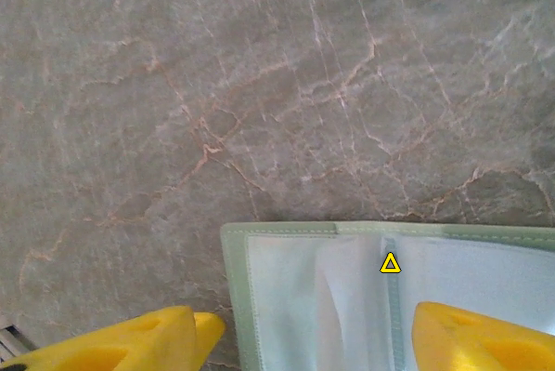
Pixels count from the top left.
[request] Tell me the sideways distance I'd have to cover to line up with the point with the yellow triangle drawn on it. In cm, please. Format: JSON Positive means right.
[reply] {"right_cm": 3.5}
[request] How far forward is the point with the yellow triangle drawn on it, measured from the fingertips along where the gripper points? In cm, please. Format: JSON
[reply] {"result_cm": 4.5}
